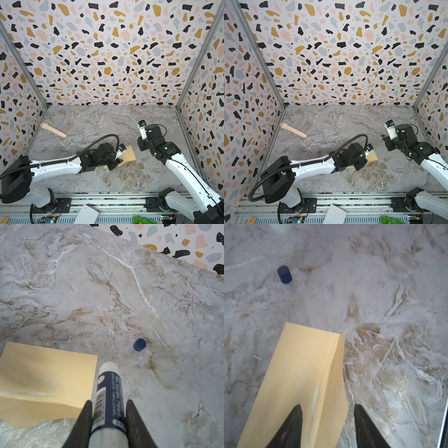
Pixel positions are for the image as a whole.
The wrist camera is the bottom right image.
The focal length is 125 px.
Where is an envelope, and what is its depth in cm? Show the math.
Pixel: (303, 371)
Endpoints: (263, 380), (347, 413)
Span in the image = √((347 - 263)² + (413 - 380)²) = 90 px
Actual span ≈ 14.8 cm
Distance from the camera = focal length · actual span / span in the image = 125 · 14.8 / 90 = 20.6 cm
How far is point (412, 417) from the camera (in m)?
0.186
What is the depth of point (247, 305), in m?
0.271
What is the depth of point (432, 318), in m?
0.236
